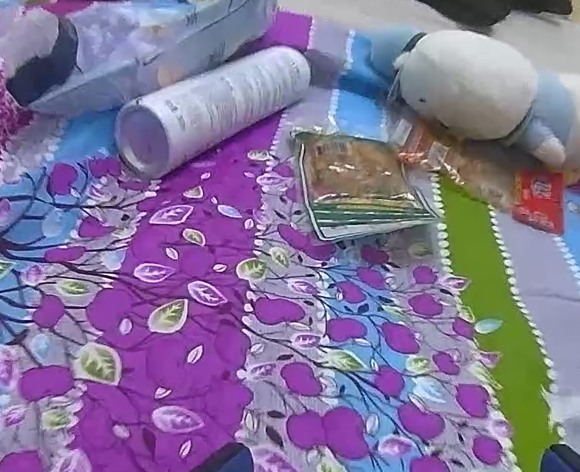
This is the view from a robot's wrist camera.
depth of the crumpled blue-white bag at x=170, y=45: 40.7 cm.
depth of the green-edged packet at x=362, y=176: 44.8 cm.
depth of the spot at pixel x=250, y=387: 27.5 cm.
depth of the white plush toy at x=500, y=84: 49.5 cm.
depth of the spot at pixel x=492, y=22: 77.4 cm.
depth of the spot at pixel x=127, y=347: 27.7 cm.
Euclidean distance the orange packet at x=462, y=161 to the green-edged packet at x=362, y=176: 11.6 cm.
